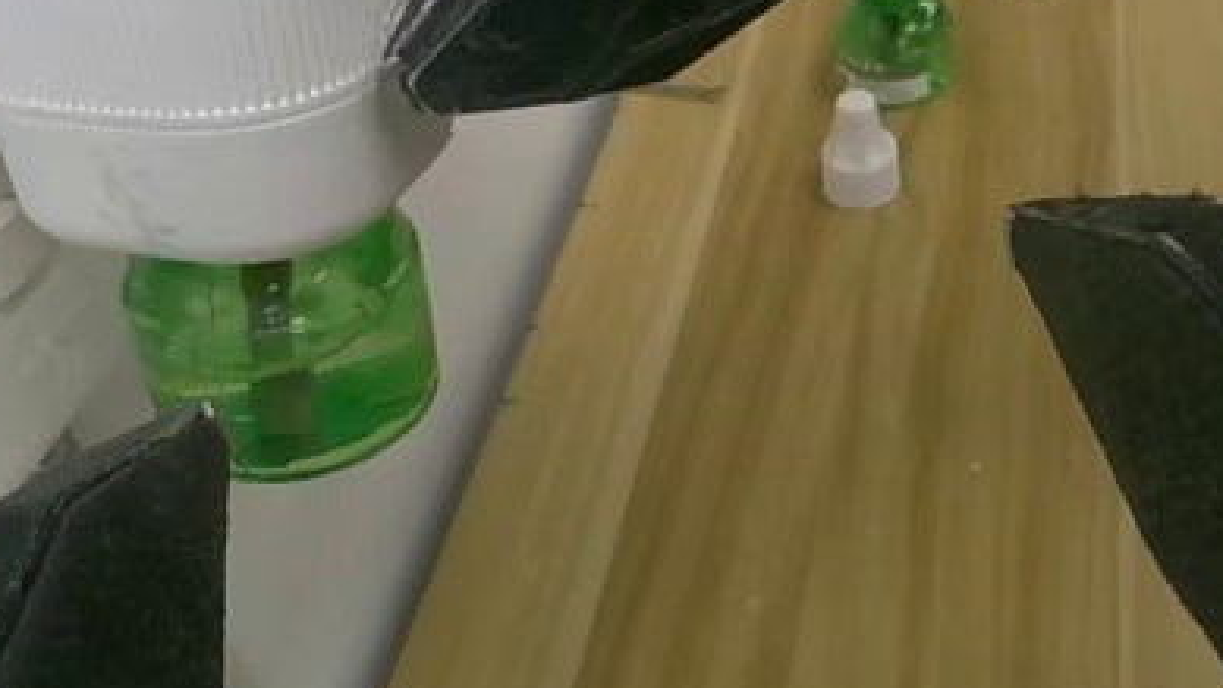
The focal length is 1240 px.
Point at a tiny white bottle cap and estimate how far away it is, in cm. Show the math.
Pixel: (859, 155)
Edges: (861, 89), (861, 208)
Size in the image = 208 − 89 = 119 px
Actual size ≈ 3.6 cm
Distance from the camera = focal length × actual size / size in the image = 1240 × 3.6 / 119 = 37.5 cm
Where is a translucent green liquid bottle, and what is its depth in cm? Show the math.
Pixel: (281, 353)
Edges: (150, 382), (430, 328)
Size in the image = √((430 − 150)² + (382 − 328)²) = 285 px
Actual size ≈ 3.7 cm
Distance from the camera = focal length × actual size / size in the image = 1240 × 3.7 / 285 = 16.1 cm
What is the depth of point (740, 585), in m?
0.30
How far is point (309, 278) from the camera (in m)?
0.15
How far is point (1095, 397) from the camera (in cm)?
9.6
